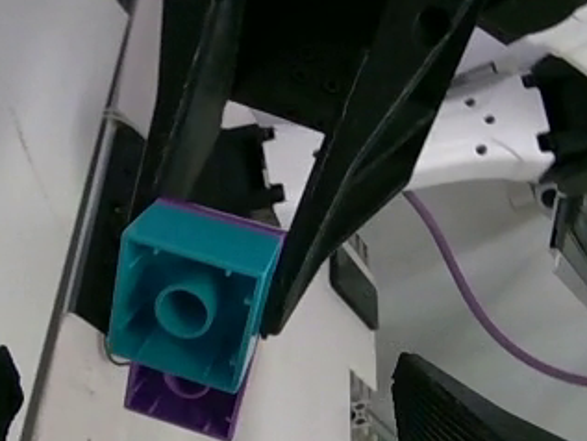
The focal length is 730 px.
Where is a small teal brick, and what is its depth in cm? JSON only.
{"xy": [197, 267], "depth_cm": 15.3}
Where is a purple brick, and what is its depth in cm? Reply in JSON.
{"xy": [191, 406], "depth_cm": 18.7}
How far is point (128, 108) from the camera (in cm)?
66.1
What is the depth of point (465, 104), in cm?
47.9
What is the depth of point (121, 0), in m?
0.733
